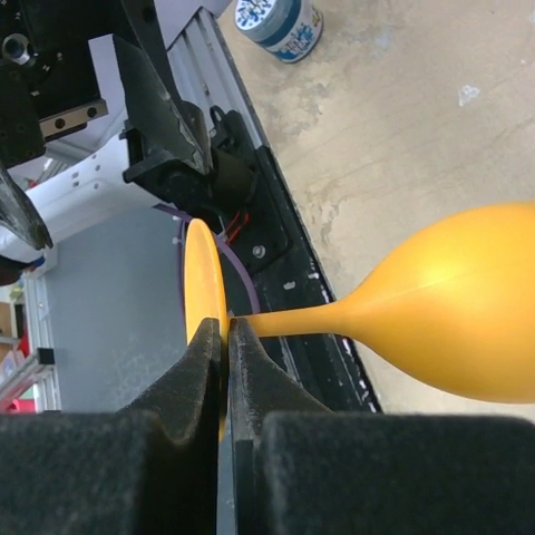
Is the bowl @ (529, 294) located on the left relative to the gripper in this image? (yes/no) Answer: no
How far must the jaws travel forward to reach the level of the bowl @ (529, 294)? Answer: 0.8 centimetres
